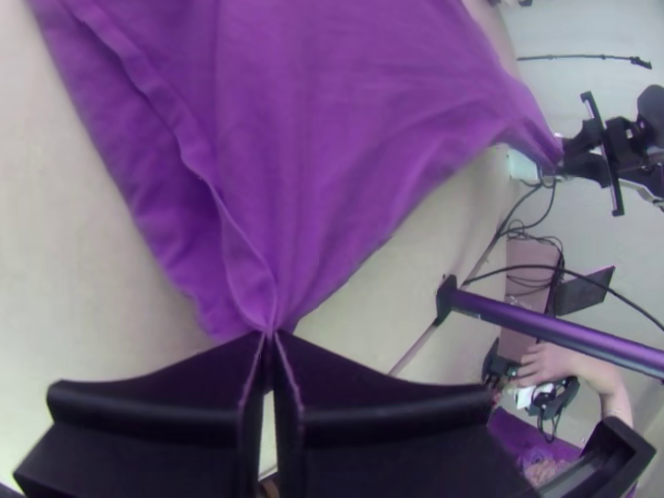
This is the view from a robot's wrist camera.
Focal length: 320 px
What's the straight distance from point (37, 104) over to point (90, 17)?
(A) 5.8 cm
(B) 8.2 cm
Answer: A
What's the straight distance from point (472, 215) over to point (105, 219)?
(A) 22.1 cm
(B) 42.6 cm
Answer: B
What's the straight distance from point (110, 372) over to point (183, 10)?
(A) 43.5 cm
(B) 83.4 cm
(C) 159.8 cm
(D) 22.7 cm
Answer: D
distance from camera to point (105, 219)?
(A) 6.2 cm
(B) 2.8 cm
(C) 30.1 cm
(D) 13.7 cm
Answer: D
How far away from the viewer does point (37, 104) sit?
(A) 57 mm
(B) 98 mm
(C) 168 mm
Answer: B
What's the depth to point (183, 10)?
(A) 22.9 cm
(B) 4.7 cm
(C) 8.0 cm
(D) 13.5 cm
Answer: D
